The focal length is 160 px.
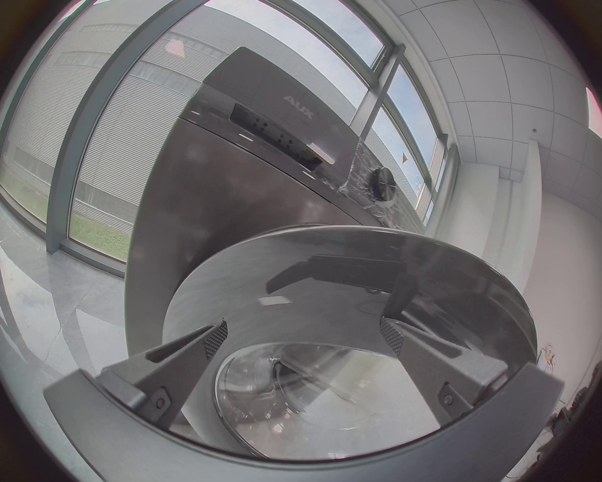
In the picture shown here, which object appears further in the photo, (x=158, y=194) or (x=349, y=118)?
(x=349, y=118)

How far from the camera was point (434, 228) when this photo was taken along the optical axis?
5.737ft

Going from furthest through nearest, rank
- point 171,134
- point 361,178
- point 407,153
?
point 407,153
point 361,178
point 171,134

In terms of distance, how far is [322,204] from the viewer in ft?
0.71

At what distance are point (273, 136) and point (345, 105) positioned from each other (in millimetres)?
1261

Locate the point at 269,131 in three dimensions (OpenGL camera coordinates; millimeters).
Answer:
(-34, 119, -155)

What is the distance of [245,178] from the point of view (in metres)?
0.16

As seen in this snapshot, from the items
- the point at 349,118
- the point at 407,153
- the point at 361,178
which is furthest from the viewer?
the point at 407,153

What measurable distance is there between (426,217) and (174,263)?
251.1 cm

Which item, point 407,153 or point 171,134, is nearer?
point 171,134

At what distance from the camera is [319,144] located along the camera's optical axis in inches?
7.06

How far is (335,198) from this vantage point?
220mm

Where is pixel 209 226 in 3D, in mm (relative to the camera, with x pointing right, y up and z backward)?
(-100, 15, -164)

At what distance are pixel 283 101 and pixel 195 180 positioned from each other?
128mm

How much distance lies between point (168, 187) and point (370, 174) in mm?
271

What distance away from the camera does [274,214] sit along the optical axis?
0.19 metres

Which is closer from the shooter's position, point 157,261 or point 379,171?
point 157,261

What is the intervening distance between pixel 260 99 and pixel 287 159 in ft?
0.24

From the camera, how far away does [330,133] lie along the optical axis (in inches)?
7.28

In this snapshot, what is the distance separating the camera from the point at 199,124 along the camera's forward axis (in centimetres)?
12.4

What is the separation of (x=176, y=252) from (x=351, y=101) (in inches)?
57.75

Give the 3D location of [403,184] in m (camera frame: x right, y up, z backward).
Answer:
(1.114, 0.602, -1.529)

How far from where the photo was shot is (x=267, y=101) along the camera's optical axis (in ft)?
0.45
